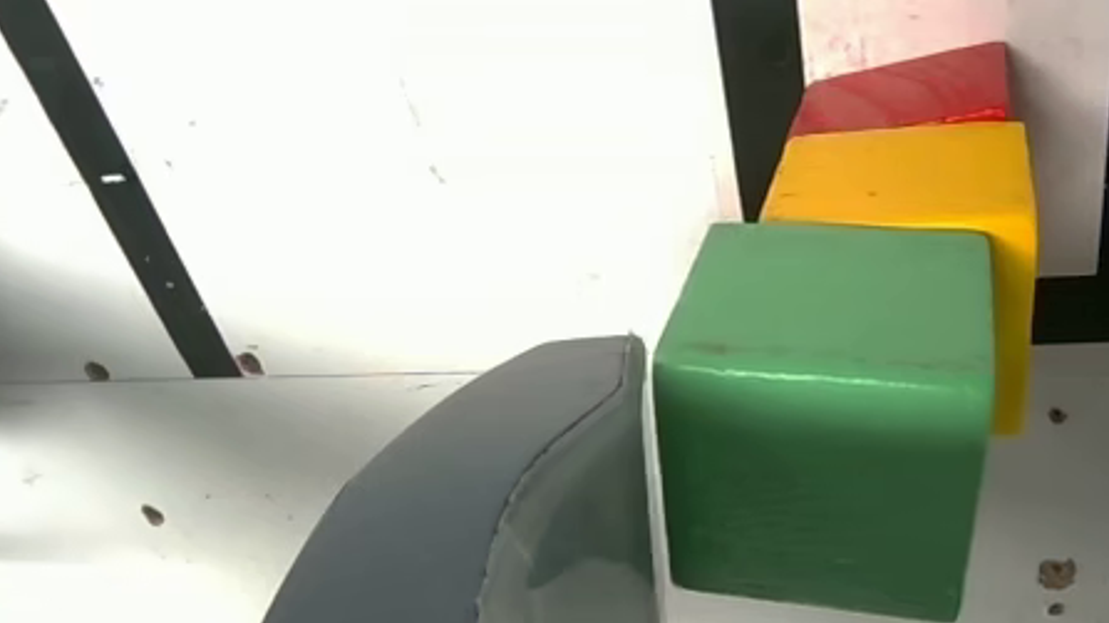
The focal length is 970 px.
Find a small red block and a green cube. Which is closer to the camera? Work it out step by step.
Small red block: pixel (958, 85), depth: about 18.4 cm
Green cube: pixel (827, 353), depth: about 11.6 cm
Depths: 11.6 < 18.4
Closer to the camera: green cube
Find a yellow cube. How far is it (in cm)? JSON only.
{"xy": [936, 174], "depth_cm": 15.5}
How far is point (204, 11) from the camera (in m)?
0.236
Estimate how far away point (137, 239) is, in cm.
28.7
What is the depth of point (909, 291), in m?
0.126
